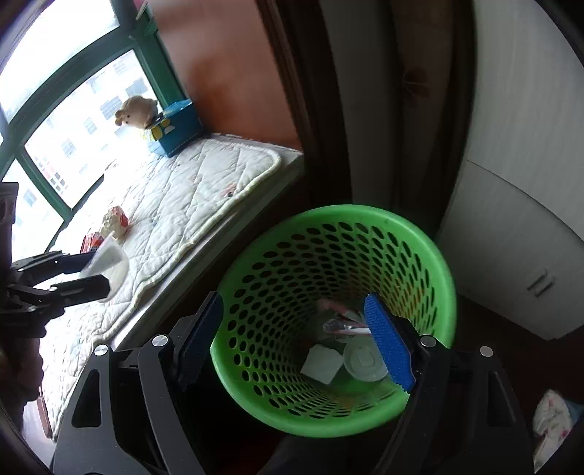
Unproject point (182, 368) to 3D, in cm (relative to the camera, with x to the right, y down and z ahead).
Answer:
(-4.0, 4.7, 6.2)

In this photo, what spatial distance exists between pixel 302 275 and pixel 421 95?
0.447m

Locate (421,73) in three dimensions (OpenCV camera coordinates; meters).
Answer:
(0.260, -0.332, 0.315)

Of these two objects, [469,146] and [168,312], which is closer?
[168,312]

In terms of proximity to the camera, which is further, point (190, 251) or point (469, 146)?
point (469, 146)

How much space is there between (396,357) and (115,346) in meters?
0.306

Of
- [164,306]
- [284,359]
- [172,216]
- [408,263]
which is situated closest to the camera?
[164,306]

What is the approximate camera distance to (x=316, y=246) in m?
0.337

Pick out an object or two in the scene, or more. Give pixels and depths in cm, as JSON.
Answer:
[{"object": "pink wrapper", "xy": [333, 306], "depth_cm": 41.1}]

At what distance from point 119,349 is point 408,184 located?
0.753 m

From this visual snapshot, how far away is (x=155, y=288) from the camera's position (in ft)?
0.753

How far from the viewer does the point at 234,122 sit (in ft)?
1.174

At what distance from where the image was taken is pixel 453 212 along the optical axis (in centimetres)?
42.3

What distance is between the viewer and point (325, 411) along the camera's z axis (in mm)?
186

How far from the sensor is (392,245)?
0.272 meters

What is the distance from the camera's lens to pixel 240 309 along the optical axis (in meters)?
0.284

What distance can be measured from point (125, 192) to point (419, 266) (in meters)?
0.616

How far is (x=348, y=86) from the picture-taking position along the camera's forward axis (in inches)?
11.19
